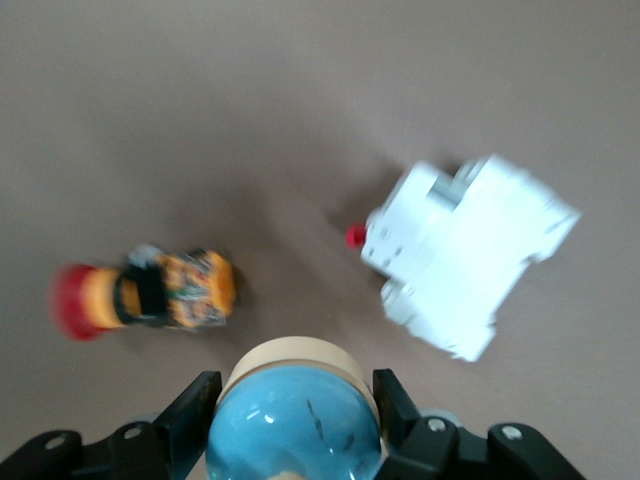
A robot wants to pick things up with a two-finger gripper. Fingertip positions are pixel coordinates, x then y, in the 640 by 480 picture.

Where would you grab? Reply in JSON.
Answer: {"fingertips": [[382, 314], [490, 156]]}

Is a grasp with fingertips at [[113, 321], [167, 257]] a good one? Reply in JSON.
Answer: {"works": false, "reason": "too_narrow"}

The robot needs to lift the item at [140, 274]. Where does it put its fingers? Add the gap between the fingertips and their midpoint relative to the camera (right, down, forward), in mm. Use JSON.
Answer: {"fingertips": [[147, 224], [170, 336]], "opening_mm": 60, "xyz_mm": [-84, 21, 199]}

